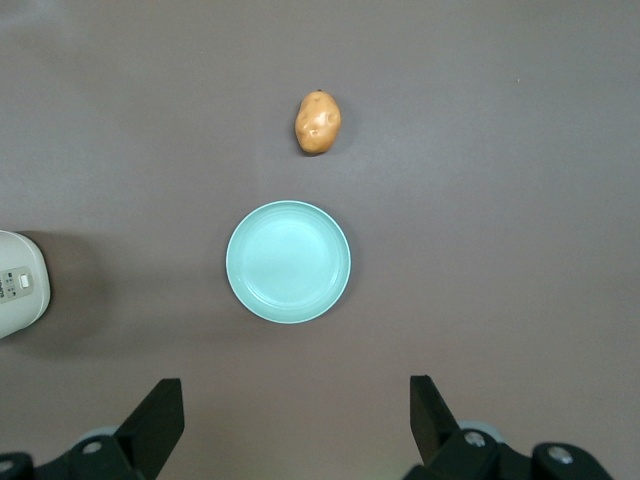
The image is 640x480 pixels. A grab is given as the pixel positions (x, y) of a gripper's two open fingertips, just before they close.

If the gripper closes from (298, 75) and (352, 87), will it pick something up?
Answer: No

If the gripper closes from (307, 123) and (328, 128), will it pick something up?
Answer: No

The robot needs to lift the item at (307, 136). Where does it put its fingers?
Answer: [[292, 114], [344, 134]]

